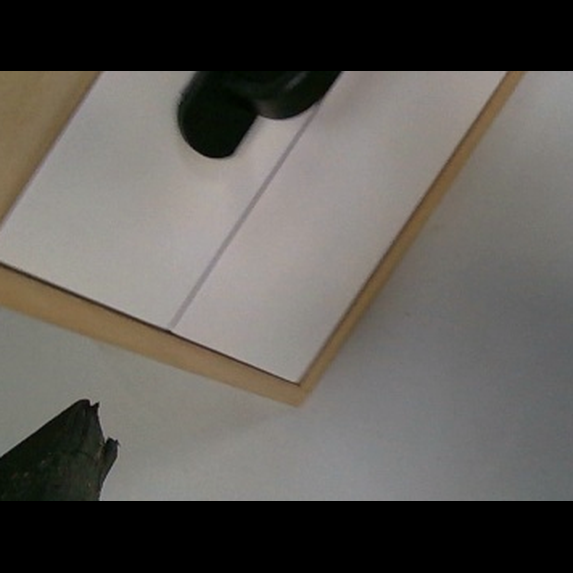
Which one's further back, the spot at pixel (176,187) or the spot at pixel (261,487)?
The spot at pixel (261,487)

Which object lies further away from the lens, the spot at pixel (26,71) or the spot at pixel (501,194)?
The spot at pixel (501,194)

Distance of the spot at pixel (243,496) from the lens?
36.6 cm

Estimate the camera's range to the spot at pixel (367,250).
33.1 cm

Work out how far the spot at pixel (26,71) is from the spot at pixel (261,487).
25.1 cm

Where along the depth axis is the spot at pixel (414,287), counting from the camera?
35.1 cm

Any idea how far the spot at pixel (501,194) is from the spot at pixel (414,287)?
6.9 cm

